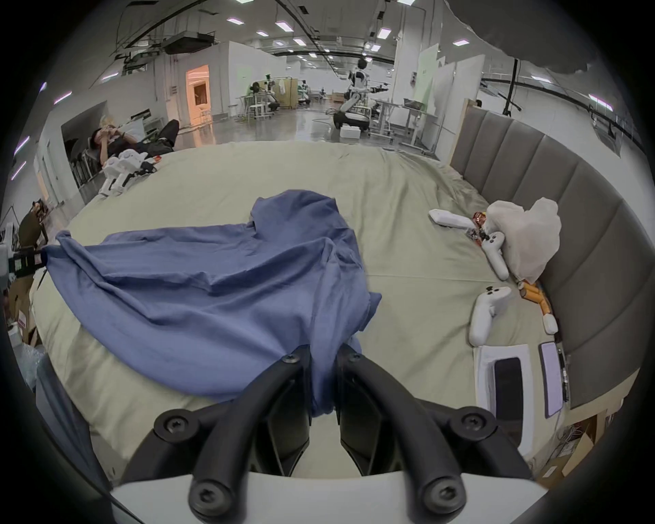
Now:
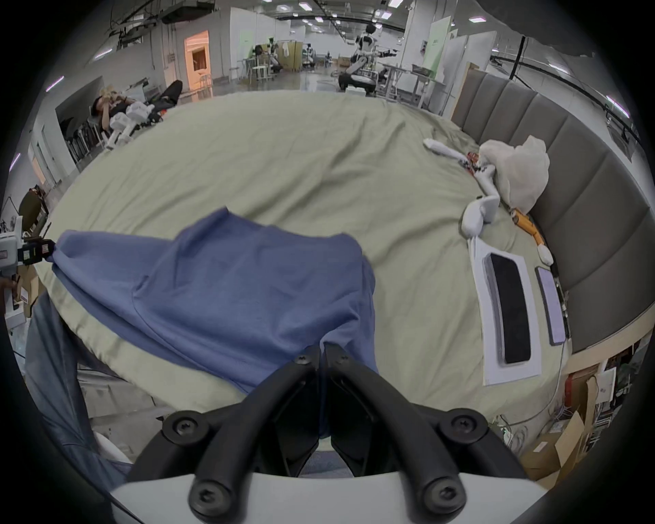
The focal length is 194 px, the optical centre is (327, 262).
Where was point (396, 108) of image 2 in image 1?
[396, 160]
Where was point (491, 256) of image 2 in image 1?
[495, 363]
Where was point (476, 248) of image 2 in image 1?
[481, 358]
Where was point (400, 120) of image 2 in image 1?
[402, 182]
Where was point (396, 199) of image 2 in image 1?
[404, 316]
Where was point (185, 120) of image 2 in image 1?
[177, 176]
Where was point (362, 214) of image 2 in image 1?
[368, 346]
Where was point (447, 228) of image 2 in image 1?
[454, 341]
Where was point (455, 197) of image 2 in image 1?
[464, 290]
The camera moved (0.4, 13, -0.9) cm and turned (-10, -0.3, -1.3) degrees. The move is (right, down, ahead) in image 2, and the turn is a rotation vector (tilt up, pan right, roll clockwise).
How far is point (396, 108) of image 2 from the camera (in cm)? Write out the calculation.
Same point in image 1: (396, 160)
Lens distortion: too large to triangulate
Depth ≈ 61.8 cm
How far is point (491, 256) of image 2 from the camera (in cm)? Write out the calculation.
Same point in image 1: (495, 363)
Lens distortion: too large to triangulate
Depth ≈ 22.4 cm
